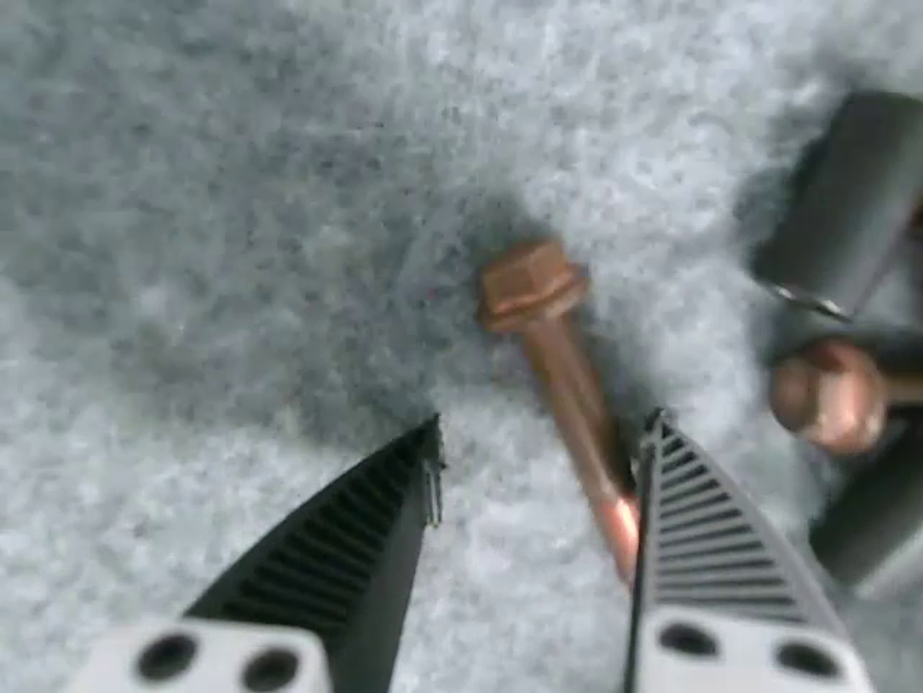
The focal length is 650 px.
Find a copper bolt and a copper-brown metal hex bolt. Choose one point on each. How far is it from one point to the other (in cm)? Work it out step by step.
Copper bolt: at (530, 288), depth ≈ 10.7 cm
Copper-brown metal hex bolt: at (831, 396), depth ≈ 10.9 cm
Difference across the image ≈ 5.3 cm
Depth difference = 10.9 − 10.7 = 0.2 cm
Distance = √(difference across the image² + depth difference²) = √(5.3² + 0.2²) = 5.3 cm
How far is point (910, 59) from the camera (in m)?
0.113
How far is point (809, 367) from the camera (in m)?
0.111
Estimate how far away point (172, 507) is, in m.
0.120
